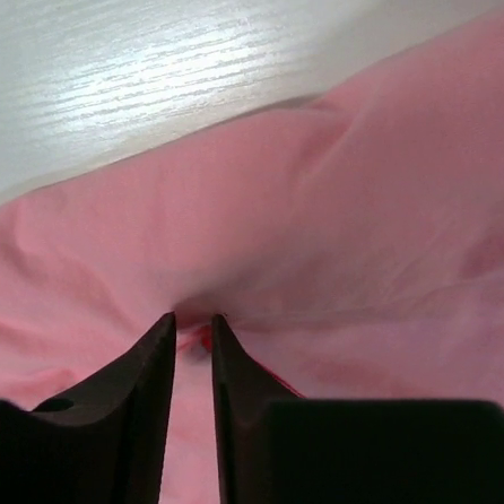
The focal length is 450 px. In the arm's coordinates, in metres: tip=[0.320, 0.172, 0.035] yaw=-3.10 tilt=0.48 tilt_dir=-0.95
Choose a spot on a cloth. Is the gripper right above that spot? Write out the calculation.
Cloth: pixel (370, 231)
Spot straight below the gripper: (204, 305)
Offset right in the image ≈ 0.052 m
Offset up in the image ≈ 0.034 m
Image right, in the arm's axes = (cos(yaw), sin(yaw)) = (cos(-3.10), sin(-3.10)) = (-0.999, -0.042)
Image up, in the arm's axes = (-sin(yaw), cos(yaw)) = (0.042, -0.999)
Move = offset right · image right + offset up · image up = 0.052 · (-0.999, -0.042) + 0.034 · (0.042, -0.999) = (-0.051, -0.036) m
Goal = tip + move = (0.320, 0.172) + (-0.051, -0.036) = (0.269, 0.136) m
Length of the move = √((-0.051)² + (-0.036)²) = 0.062 m
Lined up (within 0.02 m)? 0.062 ≥ 0.02, so no
